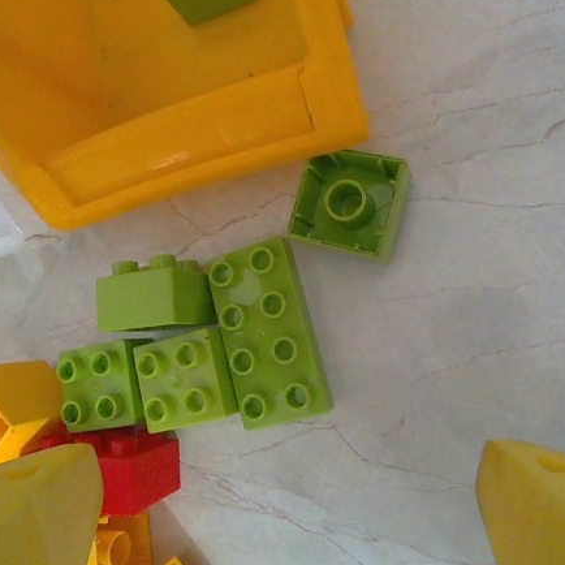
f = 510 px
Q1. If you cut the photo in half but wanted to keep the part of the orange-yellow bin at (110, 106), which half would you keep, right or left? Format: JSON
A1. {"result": "left"}

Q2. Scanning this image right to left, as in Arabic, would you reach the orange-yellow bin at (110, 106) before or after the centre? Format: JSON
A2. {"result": "after"}

